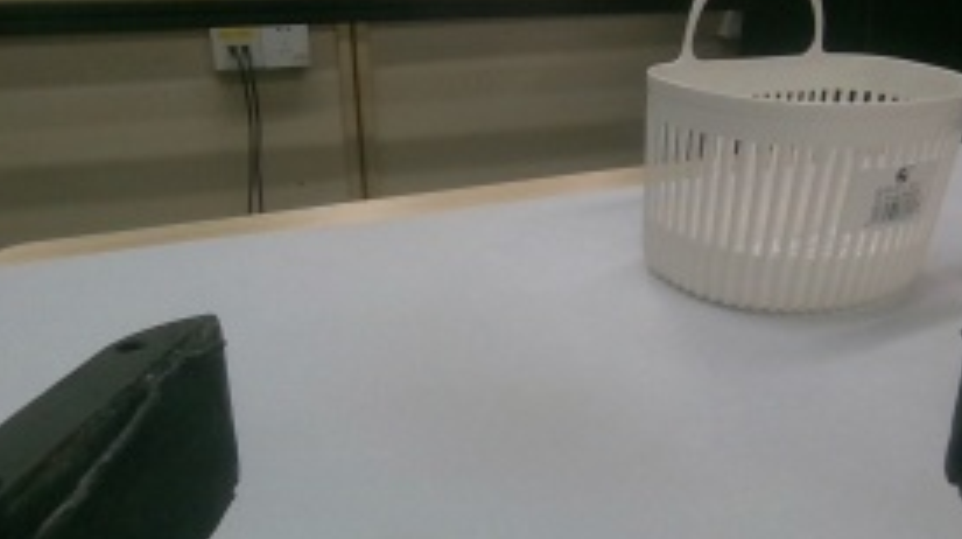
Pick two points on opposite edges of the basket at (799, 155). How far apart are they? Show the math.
Actual size ≈ 14.2 cm
Opposite edges: (648, 95), (945, 188)
Apparent size = √((945 − 648)² + (188 − 95)²) = 311 px
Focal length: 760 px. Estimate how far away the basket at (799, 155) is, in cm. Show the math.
Depth = focal length × actual size ÷ apparent size = 760 × 14.2 ÷ 311 = 34.7 cm
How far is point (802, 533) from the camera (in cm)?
23.0
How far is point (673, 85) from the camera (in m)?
0.337
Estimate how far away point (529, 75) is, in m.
1.630
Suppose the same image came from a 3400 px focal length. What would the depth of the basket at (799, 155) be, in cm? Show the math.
Depth = focal length × actual size ÷ apparent size = 3400 × 14.2 ÷ 311 = 155.2 cm
